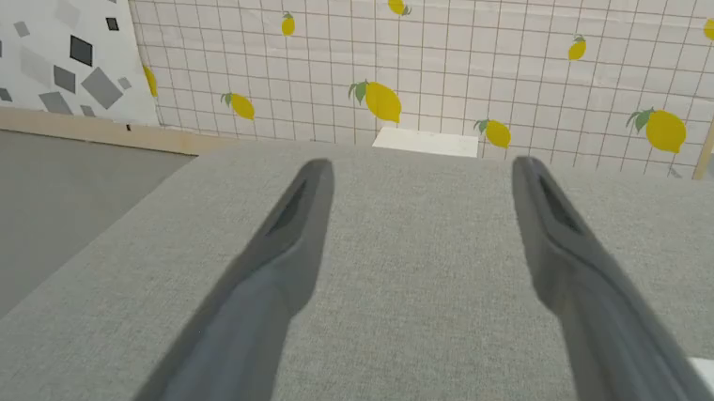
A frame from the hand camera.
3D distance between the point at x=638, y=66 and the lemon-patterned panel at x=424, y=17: 43.1 cm
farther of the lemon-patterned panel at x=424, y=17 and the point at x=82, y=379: the lemon-patterned panel at x=424, y=17
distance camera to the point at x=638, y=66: 82.4 cm
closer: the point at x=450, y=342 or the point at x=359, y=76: the point at x=450, y=342
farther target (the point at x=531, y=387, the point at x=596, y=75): the point at x=596, y=75
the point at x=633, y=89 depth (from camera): 85.1 cm
